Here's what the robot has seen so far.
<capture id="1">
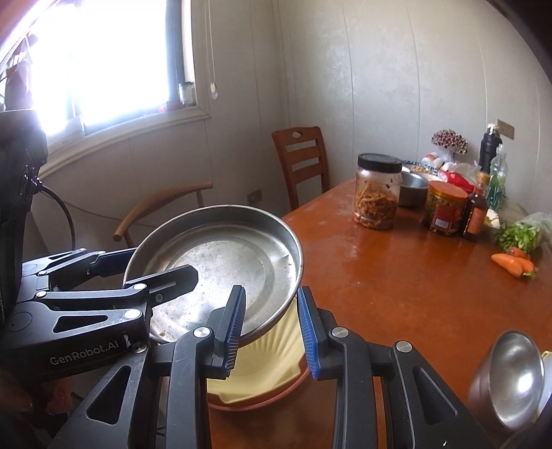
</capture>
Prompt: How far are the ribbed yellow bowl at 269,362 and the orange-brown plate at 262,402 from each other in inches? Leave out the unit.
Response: 2.0

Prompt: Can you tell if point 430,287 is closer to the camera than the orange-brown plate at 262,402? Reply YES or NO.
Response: NO

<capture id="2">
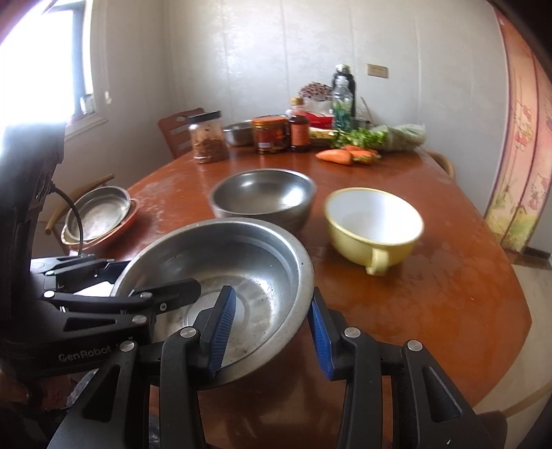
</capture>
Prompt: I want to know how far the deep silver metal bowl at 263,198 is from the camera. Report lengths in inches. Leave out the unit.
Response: 10.5

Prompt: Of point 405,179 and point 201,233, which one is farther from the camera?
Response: point 405,179

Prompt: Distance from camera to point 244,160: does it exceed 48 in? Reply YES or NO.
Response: NO

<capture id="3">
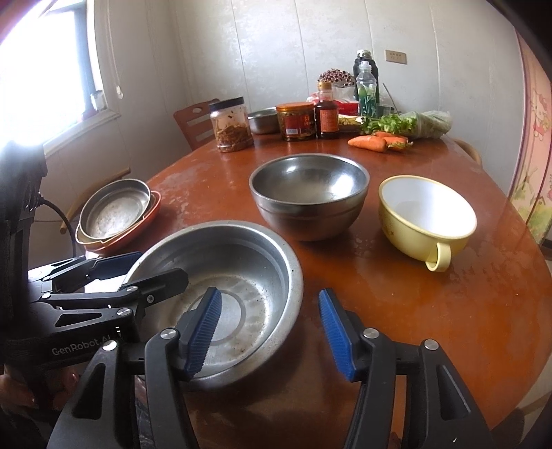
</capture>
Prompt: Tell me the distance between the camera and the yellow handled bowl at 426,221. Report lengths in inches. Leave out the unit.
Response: 7.9

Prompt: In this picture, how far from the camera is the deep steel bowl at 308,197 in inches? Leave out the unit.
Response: 8.9

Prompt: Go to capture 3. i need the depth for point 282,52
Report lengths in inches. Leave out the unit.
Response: 35.4

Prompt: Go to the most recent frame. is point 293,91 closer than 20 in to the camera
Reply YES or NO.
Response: NO

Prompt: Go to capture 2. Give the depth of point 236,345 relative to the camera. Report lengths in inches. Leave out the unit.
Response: 5.1

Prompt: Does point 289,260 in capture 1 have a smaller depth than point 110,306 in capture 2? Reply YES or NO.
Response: NO

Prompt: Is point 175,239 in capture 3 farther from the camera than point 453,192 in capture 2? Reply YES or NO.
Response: NO

